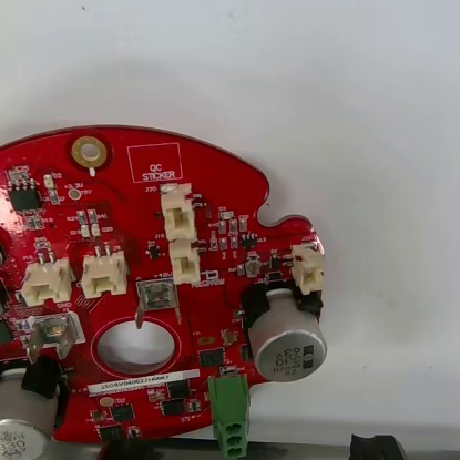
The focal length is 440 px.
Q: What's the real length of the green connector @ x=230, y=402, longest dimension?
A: 2.1 cm.
